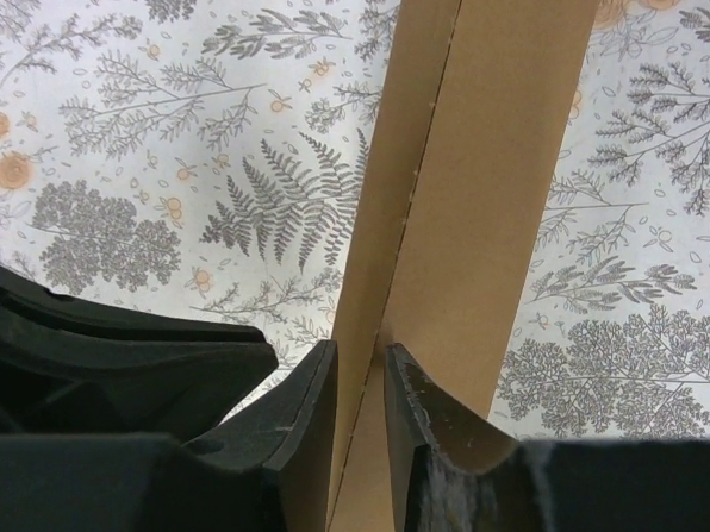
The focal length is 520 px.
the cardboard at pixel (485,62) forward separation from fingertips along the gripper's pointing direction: 5.9 centimetres
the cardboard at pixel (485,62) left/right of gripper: right
